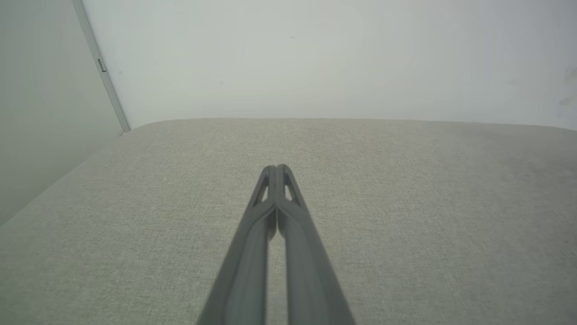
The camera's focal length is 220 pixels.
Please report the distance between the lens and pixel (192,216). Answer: Looks like 9.8 in.
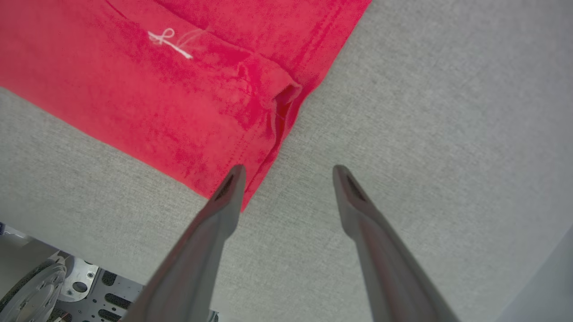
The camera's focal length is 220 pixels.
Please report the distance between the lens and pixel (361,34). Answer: Looks like 5.1 in.
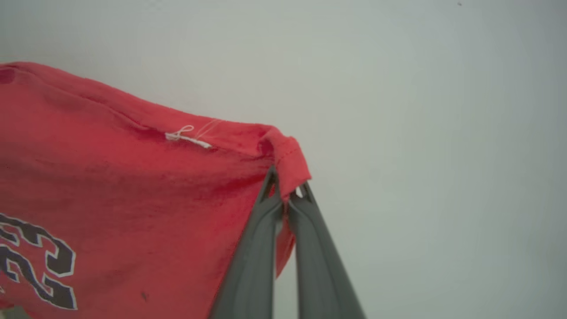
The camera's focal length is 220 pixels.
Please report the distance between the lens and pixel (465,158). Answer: Looks like 10.7 in.
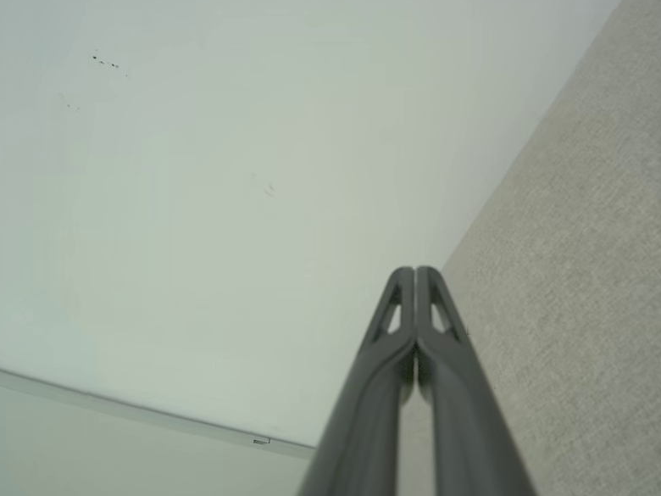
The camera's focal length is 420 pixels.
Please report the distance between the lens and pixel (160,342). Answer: Looks like 35.9 in.
